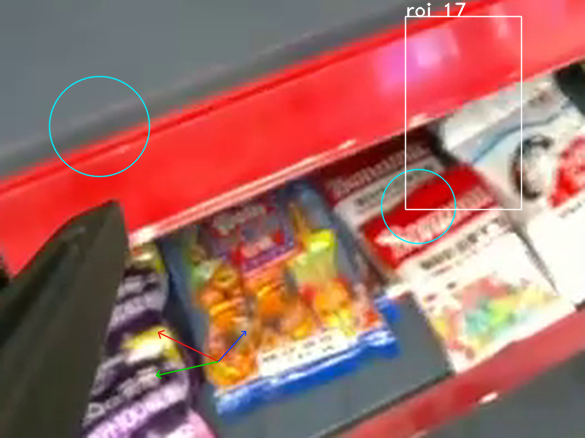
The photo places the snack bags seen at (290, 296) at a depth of 0.655 m.
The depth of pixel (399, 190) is 0.708 m.
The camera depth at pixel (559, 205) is 0.672 m.
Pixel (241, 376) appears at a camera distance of 0.620 m.
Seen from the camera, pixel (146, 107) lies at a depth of 0.269 m.
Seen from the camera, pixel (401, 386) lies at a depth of 0.627 m.
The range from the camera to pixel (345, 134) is 0.291 m.
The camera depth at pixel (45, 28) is 0.306 m.
